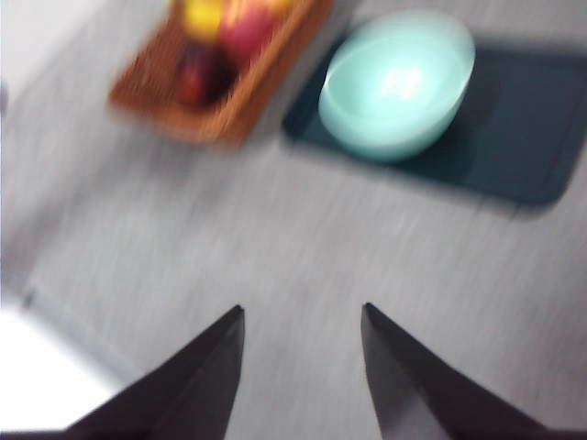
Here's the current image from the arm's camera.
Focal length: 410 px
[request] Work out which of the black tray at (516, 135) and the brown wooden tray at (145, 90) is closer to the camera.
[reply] The black tray
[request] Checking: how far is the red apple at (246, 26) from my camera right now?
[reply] 43.7 cm
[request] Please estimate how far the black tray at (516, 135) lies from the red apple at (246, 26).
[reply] 28.7 cm
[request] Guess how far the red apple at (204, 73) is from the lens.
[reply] 46.2 cm
